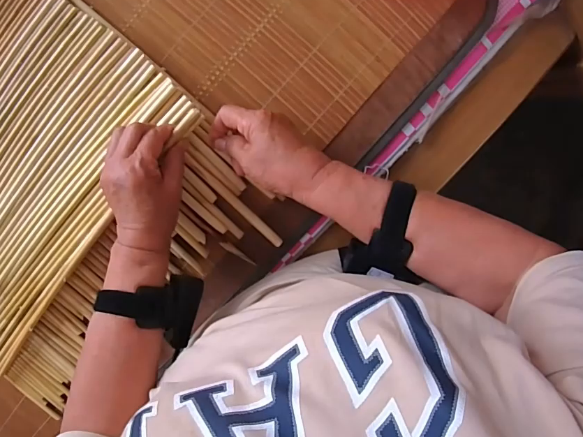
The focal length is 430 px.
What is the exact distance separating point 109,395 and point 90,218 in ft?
0.691

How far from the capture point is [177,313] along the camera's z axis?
0.385m

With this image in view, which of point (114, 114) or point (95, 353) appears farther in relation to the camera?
point (114, 114)

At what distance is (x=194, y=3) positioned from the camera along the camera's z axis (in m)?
0.400

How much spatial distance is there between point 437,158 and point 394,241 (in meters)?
0.162

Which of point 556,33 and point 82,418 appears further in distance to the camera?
point 556,33

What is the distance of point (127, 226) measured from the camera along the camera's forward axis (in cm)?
35.4

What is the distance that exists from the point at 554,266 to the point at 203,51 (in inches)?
15.03

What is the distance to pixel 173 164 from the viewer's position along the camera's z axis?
376mm

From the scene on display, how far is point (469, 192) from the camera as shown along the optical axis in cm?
141.3

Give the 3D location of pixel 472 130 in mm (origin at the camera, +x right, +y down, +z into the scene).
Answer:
(209, -99, 454)

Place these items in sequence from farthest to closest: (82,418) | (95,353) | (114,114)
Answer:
(114,114) > (95,353) > (82,418)

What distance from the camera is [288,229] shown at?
1.519 feet

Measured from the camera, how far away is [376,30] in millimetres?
413

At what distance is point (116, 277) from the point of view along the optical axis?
1.143 feet

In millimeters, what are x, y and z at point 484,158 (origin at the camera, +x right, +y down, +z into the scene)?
(650, -193, 1326)

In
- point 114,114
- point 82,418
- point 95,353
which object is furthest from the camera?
point 114,114

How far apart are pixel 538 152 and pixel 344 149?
1155mm

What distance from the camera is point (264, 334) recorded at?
27.0 centimetres

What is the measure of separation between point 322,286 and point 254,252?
163mm

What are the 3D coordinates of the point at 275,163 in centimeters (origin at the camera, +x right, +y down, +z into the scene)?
(-1.4, -4.6, 35.9)

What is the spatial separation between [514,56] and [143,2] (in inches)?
16.78
